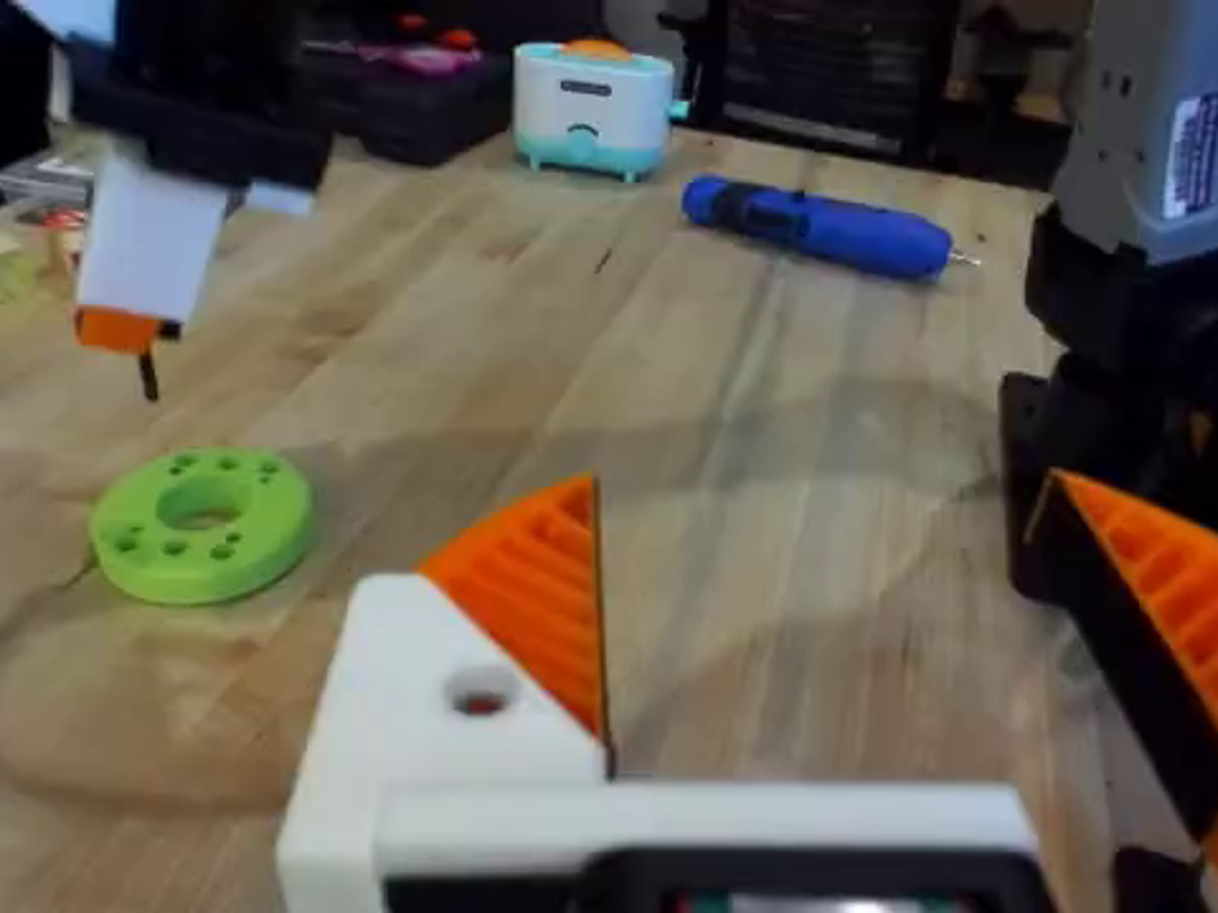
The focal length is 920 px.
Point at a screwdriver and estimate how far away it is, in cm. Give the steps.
Location: (879, 239)
Opposite edges: (683, 197), (977, 262)
Span in pixels = sqrt((977 - 683)**2 + (262 - 197)**2) = 301 px
Actual span ~ 23.7 cm
Depth = focal length * actual span / span in pixels = 920 * 23.7 / 301 = 72.4 cm
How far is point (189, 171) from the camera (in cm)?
24.6
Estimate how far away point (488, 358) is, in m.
0.548
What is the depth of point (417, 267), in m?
0.636
